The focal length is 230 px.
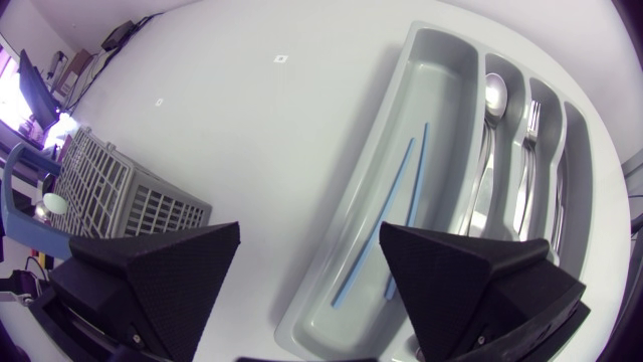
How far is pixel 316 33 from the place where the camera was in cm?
30.7

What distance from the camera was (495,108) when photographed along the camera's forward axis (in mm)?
191

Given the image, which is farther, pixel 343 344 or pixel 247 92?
pixel 247 92

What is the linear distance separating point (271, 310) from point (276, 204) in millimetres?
105

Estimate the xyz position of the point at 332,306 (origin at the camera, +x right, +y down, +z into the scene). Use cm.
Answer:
(1.7, 11.9, 17.4)

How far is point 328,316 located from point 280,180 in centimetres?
14.0

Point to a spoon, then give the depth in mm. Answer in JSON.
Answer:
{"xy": [493, 96], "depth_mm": 189}

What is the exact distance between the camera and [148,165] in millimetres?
282

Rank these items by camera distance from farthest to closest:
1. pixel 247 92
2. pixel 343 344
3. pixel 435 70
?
pixel 247 92 → pixel 435 70 → pixel 343 344

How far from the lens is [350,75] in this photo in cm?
26.3

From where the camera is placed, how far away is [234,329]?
0.594ft

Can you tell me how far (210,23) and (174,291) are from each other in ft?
1.782

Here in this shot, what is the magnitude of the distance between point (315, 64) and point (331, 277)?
25.2 cm

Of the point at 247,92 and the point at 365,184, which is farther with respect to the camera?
the point at 247,92

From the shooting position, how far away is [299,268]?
0.639ft

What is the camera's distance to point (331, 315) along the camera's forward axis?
0.562 ft

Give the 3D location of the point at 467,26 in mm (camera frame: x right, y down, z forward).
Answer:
(268, -247, 268)

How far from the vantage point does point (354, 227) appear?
192mm

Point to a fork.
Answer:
(530, 120)
